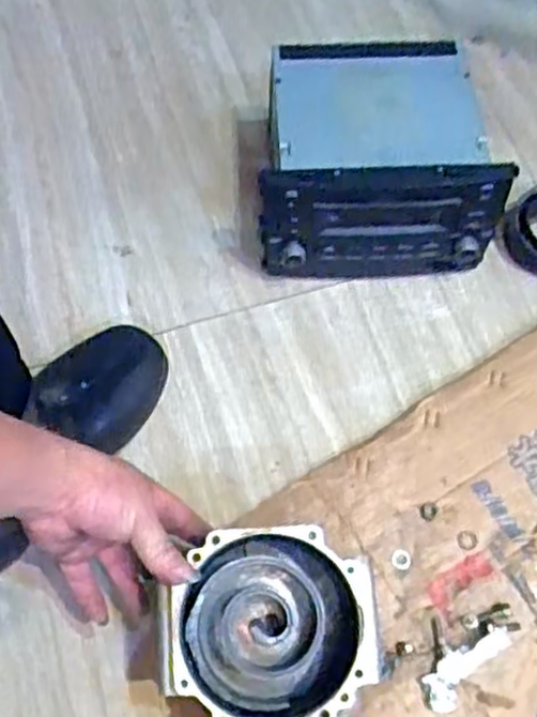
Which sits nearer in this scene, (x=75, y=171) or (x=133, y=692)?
(x=133, y=692)

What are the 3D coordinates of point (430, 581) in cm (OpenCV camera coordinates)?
(13.0, 17.9, 61.8)

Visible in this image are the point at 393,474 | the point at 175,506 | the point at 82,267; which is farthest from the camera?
the point at 82,267

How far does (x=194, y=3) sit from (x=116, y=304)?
1.449ft

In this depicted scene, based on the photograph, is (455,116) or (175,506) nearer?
(175,506)

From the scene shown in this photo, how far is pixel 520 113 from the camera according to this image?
0.893 meters

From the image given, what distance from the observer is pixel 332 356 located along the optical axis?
0.717m

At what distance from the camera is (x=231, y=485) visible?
2.167 ft

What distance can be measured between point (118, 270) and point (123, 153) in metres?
0.146

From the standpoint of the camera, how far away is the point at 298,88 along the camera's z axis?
2.376 feet

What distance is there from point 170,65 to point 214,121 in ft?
0.280

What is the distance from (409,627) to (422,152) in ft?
1.302

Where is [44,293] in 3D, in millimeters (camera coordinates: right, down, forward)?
(-215, -62, 739)

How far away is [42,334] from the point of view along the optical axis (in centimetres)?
70.9

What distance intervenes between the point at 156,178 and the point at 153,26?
21.3cm

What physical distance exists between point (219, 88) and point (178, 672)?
24.93 inches

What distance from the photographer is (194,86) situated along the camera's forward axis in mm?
866

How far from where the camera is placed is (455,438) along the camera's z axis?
672 millimetres

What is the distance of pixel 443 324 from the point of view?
0.740 meters

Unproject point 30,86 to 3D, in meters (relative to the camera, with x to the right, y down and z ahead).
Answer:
(-0.245, -0.280, 0.800)

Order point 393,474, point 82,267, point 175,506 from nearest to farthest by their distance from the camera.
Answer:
1. point 175,506
2. point 393,474
3. point 82,267

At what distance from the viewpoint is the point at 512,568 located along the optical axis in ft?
2.039

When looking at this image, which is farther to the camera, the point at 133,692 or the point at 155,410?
the point at 155,410
